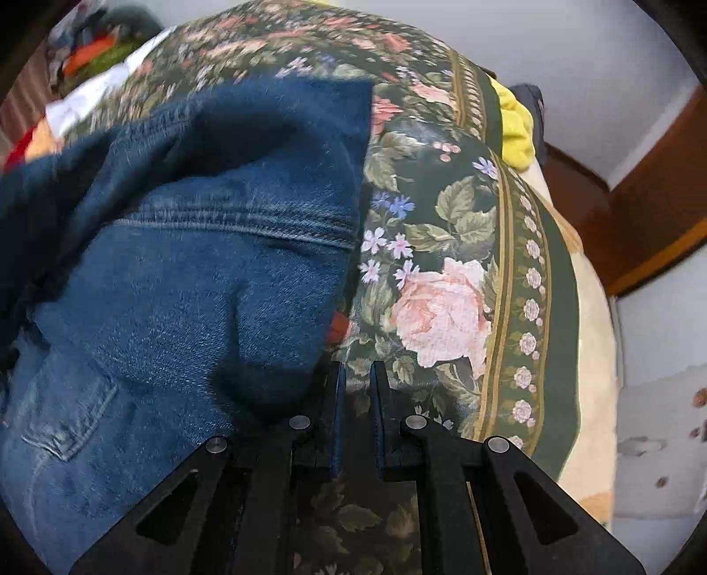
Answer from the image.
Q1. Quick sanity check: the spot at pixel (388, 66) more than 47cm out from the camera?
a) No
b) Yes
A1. a

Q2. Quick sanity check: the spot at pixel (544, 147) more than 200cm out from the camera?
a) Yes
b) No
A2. b

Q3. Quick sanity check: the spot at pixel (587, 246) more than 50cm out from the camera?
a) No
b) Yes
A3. b

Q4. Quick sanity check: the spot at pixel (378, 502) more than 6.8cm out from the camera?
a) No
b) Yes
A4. b

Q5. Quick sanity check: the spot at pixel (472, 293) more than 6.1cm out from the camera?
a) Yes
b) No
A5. a

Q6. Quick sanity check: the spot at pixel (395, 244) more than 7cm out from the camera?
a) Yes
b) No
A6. a

